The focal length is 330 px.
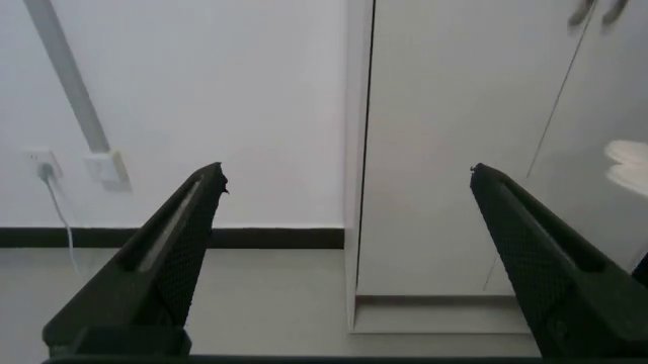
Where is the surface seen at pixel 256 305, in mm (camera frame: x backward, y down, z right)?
(-705, 259, -137)

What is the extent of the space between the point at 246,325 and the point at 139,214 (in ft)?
1.215

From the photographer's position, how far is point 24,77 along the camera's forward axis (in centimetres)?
61.8

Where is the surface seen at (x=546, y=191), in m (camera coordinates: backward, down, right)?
(-0.448, 0.009, 0.311)

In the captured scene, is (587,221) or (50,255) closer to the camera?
(587,221)

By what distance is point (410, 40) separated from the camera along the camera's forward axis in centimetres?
34.4

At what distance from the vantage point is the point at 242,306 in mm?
706

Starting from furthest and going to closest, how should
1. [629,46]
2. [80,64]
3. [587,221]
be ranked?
1. [80,64]
2. [587,221]
3. [629,46]

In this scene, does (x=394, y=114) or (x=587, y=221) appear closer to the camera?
(x=394, y=114)

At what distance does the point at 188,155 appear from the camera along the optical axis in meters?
0.700

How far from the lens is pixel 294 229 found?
79.4 cm

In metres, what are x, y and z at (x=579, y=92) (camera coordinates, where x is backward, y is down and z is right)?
(-0.377, -0.108, 0.301)

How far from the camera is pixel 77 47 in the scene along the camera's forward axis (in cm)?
58.8

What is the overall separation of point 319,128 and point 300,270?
335mm

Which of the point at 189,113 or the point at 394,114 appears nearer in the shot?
the point at 394,114

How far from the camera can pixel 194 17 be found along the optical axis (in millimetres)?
564

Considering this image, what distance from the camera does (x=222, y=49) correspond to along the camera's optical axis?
23.20 inches

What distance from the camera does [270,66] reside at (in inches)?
23.78

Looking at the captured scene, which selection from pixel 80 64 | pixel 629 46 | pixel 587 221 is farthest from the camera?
pixel 80 64

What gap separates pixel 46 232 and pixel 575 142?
42.78 inches

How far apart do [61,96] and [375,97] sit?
62.6cm

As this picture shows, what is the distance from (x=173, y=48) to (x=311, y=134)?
29.5 cm

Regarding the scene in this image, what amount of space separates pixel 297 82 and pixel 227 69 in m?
0.130
